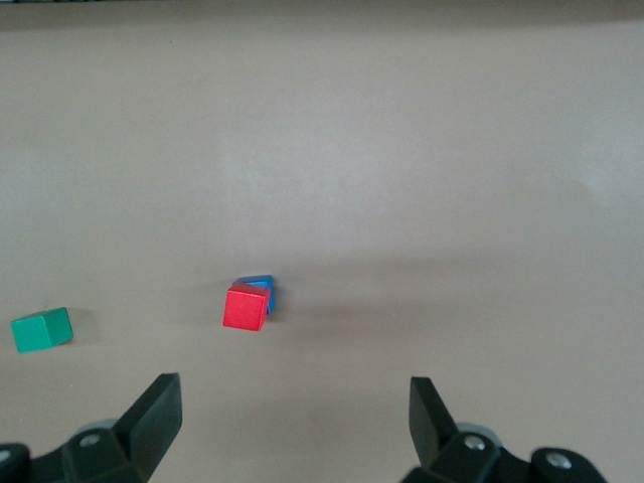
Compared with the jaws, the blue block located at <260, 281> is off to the left.
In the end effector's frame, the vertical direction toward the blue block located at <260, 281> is down.
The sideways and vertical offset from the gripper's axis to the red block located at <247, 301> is 0.084 metres to the left and 0.052 metres down.
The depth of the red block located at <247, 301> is 0.492 metres.
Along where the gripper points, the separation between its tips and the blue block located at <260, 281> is 0.388 metres.
